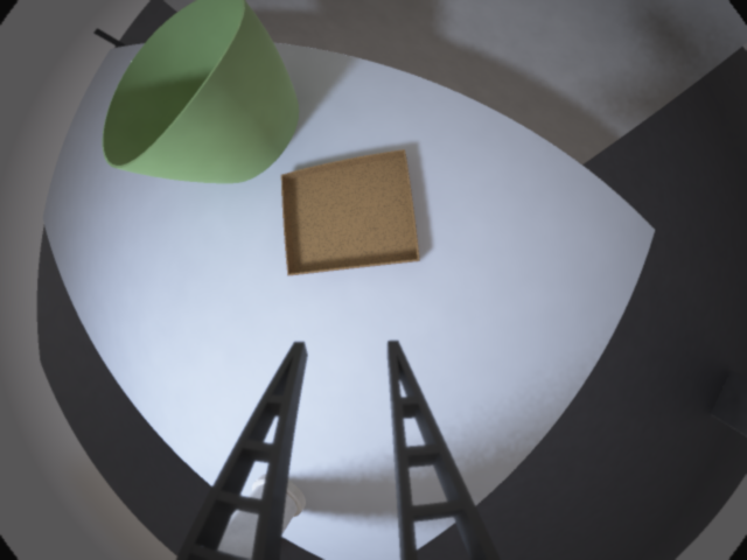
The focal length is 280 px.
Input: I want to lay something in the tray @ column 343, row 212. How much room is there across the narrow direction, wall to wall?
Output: 12 centimetres
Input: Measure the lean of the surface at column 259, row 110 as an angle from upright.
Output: 7 deg
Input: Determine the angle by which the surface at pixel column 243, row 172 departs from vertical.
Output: 12 deg
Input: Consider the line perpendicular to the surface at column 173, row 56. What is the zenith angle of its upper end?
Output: 85 deg
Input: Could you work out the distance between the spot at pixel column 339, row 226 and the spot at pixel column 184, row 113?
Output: 20 centimetres
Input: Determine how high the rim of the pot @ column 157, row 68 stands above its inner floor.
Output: 17 centimetres
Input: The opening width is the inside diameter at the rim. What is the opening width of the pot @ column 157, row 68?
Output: 21 centimetres
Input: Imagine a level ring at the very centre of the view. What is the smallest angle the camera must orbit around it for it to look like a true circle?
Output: 11 deg
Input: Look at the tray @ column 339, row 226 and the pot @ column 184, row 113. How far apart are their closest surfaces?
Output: 3 centimetres
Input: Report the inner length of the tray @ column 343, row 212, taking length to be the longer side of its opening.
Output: 14 centimetres
